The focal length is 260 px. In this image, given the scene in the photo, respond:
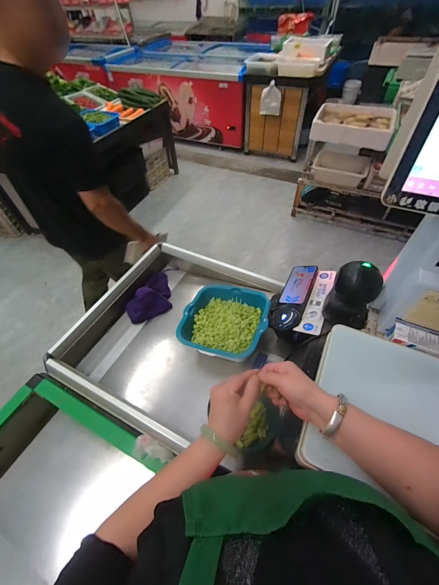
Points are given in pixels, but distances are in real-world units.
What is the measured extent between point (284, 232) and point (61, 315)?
1963 millimetres

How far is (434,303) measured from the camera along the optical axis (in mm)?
478

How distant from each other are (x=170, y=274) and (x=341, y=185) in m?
2.007

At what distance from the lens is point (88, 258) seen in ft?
4.195

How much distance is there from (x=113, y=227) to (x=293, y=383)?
2.853 ft

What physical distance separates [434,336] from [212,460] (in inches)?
19.10

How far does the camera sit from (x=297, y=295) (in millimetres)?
716

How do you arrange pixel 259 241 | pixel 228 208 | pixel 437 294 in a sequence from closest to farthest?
pixel 437 294, pixel 259 241, pixel 228 208

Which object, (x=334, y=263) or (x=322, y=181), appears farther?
(x=322, y=181)

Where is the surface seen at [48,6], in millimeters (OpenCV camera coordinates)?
(-416, -699, 639)

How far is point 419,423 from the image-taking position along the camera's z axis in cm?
44.8

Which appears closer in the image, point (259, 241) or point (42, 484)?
point (42, 484)

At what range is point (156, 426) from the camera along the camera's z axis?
598mm

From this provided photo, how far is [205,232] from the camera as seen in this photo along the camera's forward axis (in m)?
2.481

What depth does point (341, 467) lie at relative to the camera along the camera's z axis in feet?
1.228

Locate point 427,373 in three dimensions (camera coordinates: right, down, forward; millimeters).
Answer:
(365, 143, 459)

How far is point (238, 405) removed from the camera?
0.408 m

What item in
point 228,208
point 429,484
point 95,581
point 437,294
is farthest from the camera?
point 228,208

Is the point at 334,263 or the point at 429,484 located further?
the point at 334,263

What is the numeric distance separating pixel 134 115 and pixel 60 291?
1.711 m

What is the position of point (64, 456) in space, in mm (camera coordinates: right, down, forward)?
(-435, 462, 735)

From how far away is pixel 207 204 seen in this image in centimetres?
274.1

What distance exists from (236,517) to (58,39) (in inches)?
42.08
